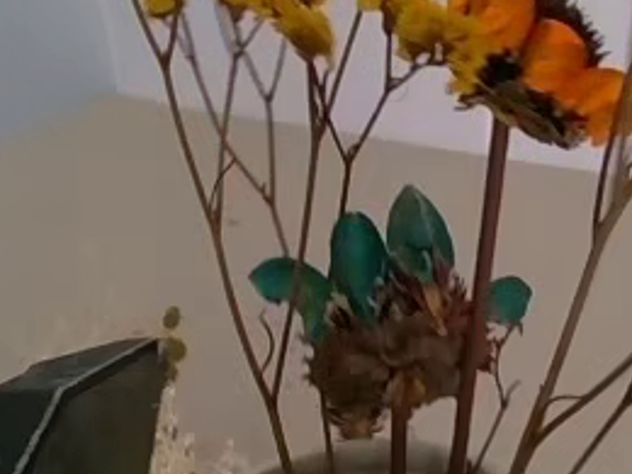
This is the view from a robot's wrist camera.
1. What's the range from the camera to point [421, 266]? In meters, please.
0.161 meters
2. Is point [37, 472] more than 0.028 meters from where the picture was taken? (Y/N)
Y
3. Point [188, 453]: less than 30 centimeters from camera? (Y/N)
N
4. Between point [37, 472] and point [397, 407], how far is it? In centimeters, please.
10.0 centimeters
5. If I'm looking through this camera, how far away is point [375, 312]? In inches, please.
6.3 inches
